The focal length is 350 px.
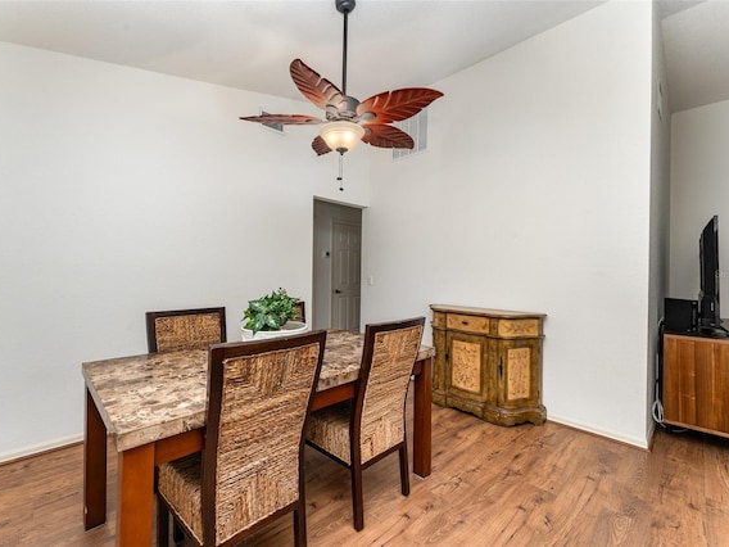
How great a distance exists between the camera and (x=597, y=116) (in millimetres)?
2685

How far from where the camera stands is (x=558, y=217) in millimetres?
2884

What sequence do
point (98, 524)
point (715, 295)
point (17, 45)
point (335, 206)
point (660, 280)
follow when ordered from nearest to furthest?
point (98, 524) → point (17, 45) → point (715, 295) → point (660, 280) → point (335, 206)

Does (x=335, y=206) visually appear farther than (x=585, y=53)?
Yes

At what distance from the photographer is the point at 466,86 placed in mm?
3443

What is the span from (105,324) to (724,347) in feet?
14.1

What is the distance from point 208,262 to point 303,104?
6.38 ft

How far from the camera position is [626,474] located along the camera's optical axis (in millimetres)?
2162

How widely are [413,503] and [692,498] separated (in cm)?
148

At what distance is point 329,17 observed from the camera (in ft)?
7.75

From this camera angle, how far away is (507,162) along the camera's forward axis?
3.16m

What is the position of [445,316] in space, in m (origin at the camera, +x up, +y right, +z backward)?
(-0.38, 0.72, -3.20)

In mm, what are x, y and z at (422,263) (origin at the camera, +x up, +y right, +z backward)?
(106, 621, -3842)

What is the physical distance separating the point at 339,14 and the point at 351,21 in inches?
4.2

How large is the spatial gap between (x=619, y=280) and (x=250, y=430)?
2663mm

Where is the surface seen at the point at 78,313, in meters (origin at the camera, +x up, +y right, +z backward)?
(-0.29, -2.04, -2.44)

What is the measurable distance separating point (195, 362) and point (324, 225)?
3.72 meters

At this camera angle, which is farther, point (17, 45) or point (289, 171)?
point (289, 171)

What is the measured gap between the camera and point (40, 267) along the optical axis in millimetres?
2296

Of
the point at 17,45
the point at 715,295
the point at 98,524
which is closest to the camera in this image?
the point at 98,524

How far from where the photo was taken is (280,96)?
11.5ft

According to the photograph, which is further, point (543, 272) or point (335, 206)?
point (335, 206)

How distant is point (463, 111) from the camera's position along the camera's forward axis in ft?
11.4
